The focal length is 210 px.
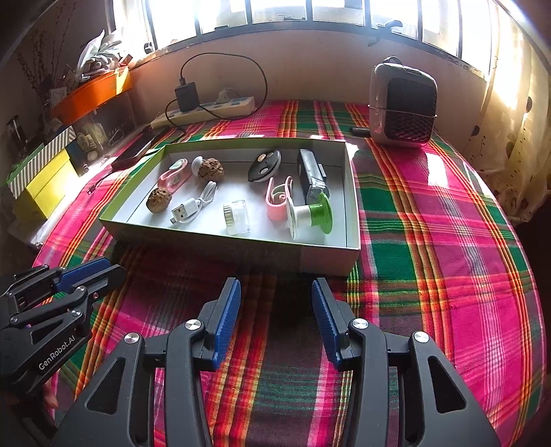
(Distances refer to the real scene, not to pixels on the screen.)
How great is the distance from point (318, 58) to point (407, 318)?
20.85 inches

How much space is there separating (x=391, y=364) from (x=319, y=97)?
21.69 inches

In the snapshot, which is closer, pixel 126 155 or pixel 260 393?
pixel 260 393

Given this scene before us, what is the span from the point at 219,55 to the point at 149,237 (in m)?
0.497

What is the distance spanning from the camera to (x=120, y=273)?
0.444 ft

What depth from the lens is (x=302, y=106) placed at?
1.378 feet

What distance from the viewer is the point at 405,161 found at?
0.820 feet

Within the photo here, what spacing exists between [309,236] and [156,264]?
13.8cm

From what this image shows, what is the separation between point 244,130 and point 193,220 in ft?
0.716

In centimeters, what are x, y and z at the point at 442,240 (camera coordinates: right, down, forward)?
(16.4, 1.0, 15.8)

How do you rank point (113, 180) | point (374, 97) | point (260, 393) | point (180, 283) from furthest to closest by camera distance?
point (113, 180) > point (374, 97) > point (180, 283) > point (260, 393)

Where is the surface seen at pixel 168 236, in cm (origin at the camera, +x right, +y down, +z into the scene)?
(-8.3, 0.4, 15.1)

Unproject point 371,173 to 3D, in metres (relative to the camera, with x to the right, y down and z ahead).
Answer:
(0.117, -0.069, 0.230)

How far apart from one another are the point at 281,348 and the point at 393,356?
7.7cm

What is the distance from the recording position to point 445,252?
15.0 centimetres

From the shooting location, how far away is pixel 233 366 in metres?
0.114

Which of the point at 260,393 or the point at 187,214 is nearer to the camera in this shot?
the point at 260,393

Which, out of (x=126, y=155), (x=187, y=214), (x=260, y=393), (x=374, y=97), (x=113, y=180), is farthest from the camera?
(x=126, y=155)

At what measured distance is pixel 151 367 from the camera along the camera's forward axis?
6.1 cm

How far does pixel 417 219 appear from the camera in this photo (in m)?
0.178

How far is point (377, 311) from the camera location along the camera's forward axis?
0.129 m

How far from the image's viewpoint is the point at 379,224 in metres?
0.179
